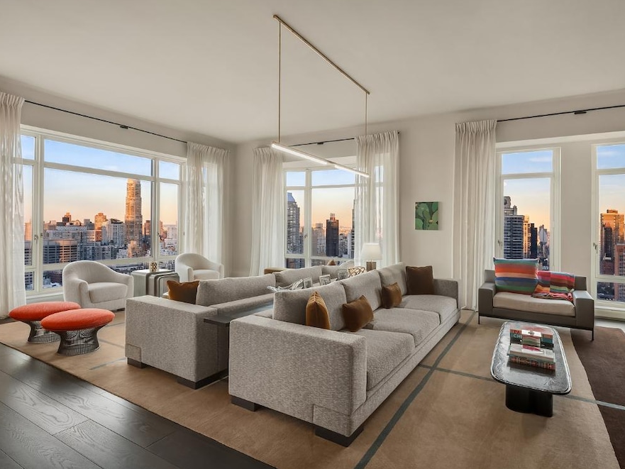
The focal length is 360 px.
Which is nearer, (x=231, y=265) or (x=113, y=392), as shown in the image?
(x=113, y=392)

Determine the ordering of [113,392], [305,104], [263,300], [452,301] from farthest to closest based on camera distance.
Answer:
[305,104], [452,301], [263,300], [113,392]

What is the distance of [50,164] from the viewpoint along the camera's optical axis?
18.7 ft

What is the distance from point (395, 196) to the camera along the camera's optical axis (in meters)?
6.08

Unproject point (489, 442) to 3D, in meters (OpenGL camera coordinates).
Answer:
(1.06, -1.25, -2.14)

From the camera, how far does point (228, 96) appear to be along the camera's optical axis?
5237 mm

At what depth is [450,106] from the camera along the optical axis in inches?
213

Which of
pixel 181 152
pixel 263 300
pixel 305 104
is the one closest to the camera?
pixel 263 300

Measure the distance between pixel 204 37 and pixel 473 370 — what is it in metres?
4.04

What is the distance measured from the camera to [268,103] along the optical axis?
5536 millimetres

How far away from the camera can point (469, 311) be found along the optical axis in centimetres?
541

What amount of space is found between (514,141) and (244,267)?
5.67 m

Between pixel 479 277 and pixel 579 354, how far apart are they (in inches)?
75.1

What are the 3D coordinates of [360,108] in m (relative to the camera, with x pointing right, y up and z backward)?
(0.76, 1.96, -5.61)

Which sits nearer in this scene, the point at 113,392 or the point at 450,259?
the point at 113,392

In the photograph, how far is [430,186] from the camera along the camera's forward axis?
5.89m

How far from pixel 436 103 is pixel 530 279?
9.18ft

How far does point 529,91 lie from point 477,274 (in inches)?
103

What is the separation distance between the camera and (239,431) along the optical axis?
7.49 feet

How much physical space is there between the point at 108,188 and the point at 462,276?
612 cm

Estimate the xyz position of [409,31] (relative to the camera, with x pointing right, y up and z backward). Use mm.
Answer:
(909, 1890, -3346)

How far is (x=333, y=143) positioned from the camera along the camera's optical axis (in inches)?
271

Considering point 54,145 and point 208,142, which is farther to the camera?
point 208,142
